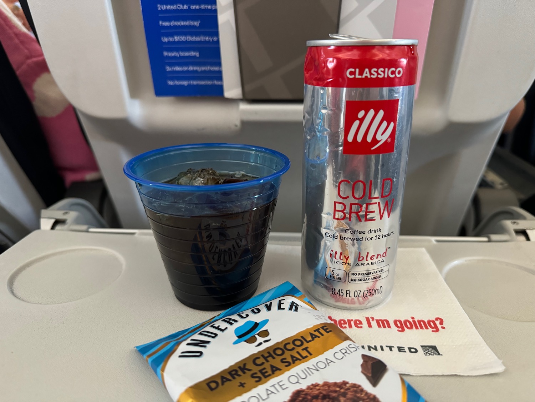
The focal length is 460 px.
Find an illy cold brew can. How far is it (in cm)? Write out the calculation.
Position in the image: (355, 166)
Edge pixels: (344, 307), (363, 39)
Size in the image = sqrt((363 - 344)^2 + (307 - 39)^2) = 269 px
True size: about 13.4 cm
Distance = focal length * true size / size in the image = 460 * 13.4 / 269 = 22.9 cm
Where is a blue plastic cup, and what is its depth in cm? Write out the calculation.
Position in the image: (210, 217)
Edge pixels: (201, 143), (220, 309)
Size in the image = sqrt((220 - 201)^2 + (309 - 143)^2) = 167 px
True size: about 9.0 cm
Distance = focal length * true size / size in the image = 460 * 9.0 / 167 = 24.8 cm
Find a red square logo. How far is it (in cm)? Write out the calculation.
Position in the image: (370, 127)
Edge pixels: (347, 154), (392, 99)
Size in the image = sqrt((392 - 347)^2 + (154 - 99)^2) = 71 px
True size: about 3.4 cm
Distance = focal length * true size / size in the image = 460 * 3.4 / 71 = 22.0 cm
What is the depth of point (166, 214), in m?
0.239
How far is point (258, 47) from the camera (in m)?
0.289
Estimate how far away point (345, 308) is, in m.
0.260
